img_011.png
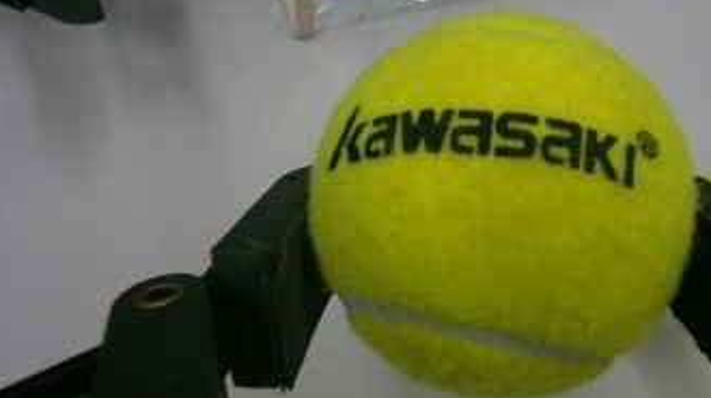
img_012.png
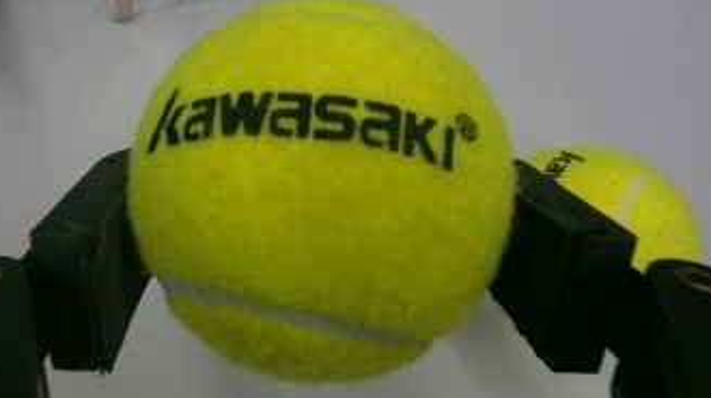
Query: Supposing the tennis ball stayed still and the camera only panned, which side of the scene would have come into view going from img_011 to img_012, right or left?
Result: right
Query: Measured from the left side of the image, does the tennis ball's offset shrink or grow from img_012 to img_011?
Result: grow
